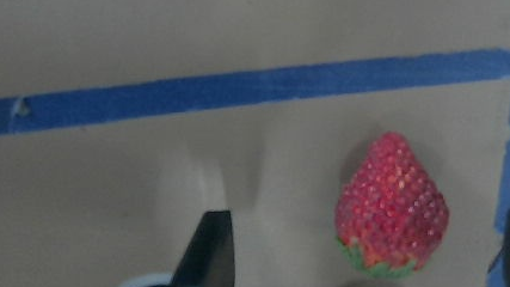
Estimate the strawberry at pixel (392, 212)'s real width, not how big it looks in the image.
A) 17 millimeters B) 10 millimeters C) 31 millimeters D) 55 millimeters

C)

